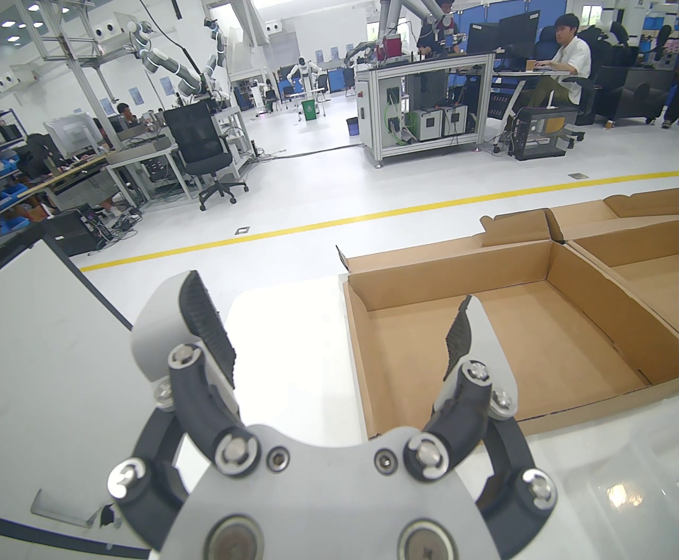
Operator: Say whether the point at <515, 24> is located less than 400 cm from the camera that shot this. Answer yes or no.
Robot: Yes.
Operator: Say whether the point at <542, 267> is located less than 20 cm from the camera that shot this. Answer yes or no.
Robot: No.
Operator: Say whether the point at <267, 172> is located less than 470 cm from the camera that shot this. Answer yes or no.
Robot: Yes.
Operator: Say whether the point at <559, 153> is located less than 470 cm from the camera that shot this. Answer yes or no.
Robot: Yes.
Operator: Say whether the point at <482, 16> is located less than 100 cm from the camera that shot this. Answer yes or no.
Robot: No.
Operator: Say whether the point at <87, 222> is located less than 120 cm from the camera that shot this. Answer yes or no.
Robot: No.
